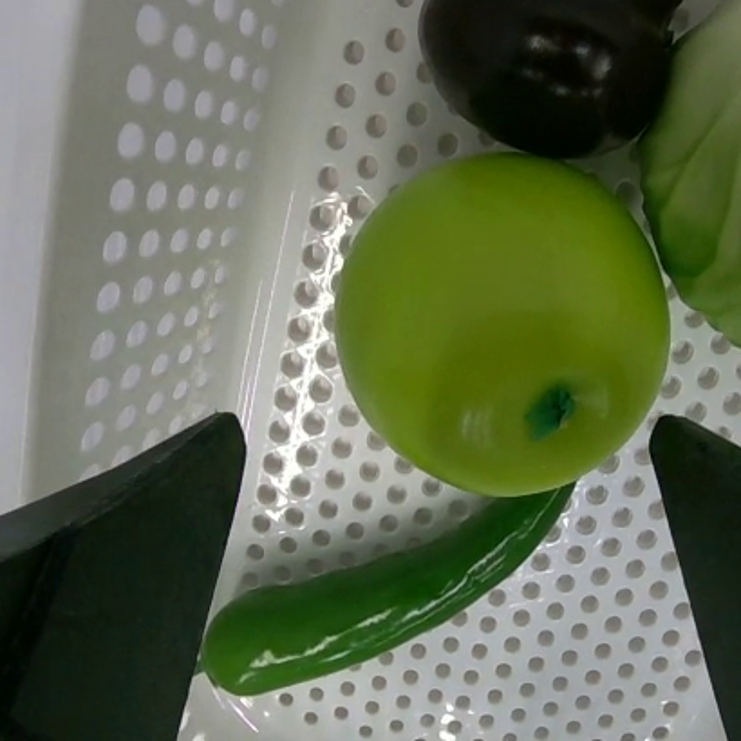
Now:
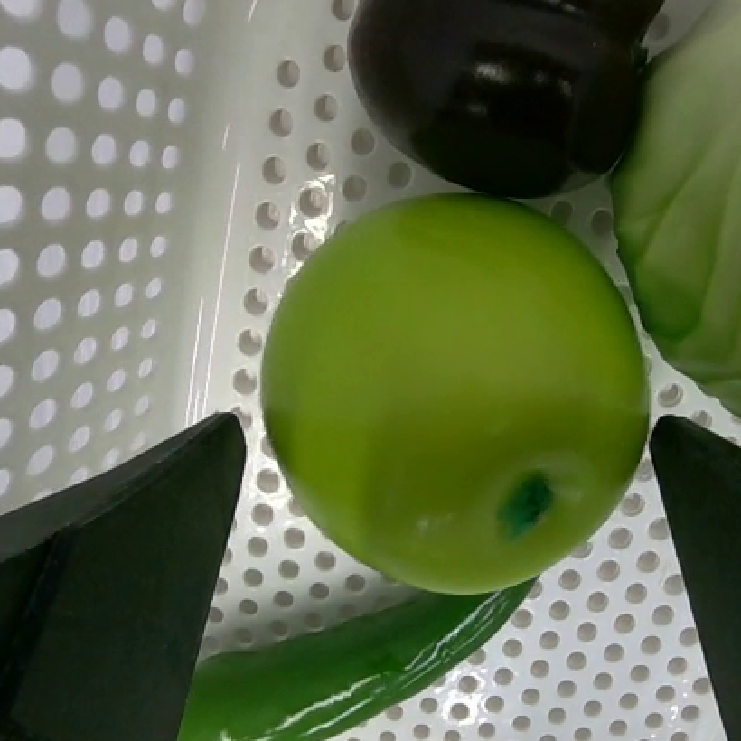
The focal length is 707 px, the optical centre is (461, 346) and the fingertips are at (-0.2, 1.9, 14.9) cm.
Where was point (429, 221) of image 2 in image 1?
[485, 169]
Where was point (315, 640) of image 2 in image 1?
[349, 574]
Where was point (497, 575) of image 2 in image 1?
[526, 477]
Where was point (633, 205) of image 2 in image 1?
[659, 160]
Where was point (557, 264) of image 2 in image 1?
[594, 209]
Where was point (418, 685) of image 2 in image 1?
[443, 616]
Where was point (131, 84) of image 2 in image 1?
[228, 49]
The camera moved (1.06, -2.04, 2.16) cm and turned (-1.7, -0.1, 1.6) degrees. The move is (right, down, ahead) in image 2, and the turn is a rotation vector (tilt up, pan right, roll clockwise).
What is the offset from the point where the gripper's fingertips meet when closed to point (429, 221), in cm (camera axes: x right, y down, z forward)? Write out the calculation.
Same point in image 1: (485, 169)
Lens distortion: small
Without the rotation = (485, 169) rotated by (1.7, 0.1, -1.6) degrees = (481, 146)
Shift in y = 146 − 221 = -75 px
Pixels from centre = 146 − 346 = -200 px
Depth = (focal length × move down − pixels from centre × move ahead) ÷ shift = (707 × (-2.04) − (-200) × 2.16) ÷ (-75) = (-1442.28 − (-432)) ÷ (-75) = -1010.28 ÷ (-75) = 13.5 cm
Right of the camera = (x − centre x) × depth ÷ focal length = (429 − 461) × 13.5 ÷ 707 = -0.6 cm
Down from the camera = (y − centre y) × depth ÷ focal length = (221 − 346) × 13.5 ÷ 707 = -2.4 cm
From the fingertips = (right, down, depth) − fingertips = (-0.6, -2.4, 13.5) − (-0.2, 1.9, 14.9) = (-0.4, -4.3, -1.4) cm
Between the fingers? no
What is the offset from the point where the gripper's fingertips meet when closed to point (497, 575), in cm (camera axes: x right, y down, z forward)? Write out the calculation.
Same point in image 1: (526, 477)
Lens distortion: small
Without the rotation = (526, 477) rotated by (1.7, 0.1, -1.6) degrees = (530, 454)
Shift in y = 454 − 575 = -121 px
Pixels from centre = 454 − 346 = 108 px
Depth = (focal length × move down − pixels from centre × move ahead) ÷ shift = (707 × (-2.04) − 108 × 2.16) ÷ (-121) = (-1442.28 − 233.28) ÷ (-121) = -1675.56 ÷ (-121) = 13.8 cm
Right of the camera = (x − centre x) × depth ÷ focal length = (497 − 461) × 13.8 ÷ 707 = 0.7 cm
Down from the camera = (y − centre y) × depth ÷ focal length = (575 − 346) × 13.8 ÷ 707 = 4.5 cm
From the fingertips = (right, down, depth) − fingertips = (0.7, 4.5, 13.8) − (-0.2, 1.9, 14.9) = (0.9, 2.6, -1.1) cm
Between the fingers? maybe
